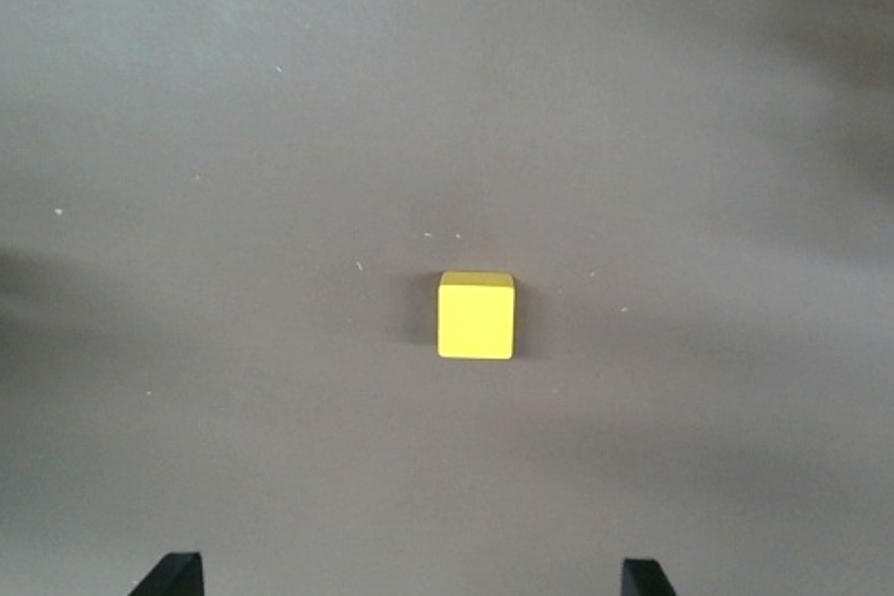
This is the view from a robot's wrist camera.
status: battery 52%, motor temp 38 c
How far left or right of the fingertips is the block located at (477, 317)? Use cm.
Answer: 2.1 cm to the right.
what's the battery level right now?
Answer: the battery is at 52%.
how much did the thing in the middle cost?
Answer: can't tell from a photo
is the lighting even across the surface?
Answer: no, there are soft darker shadows and lighter patches across it.
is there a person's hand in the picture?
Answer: no, there isn't
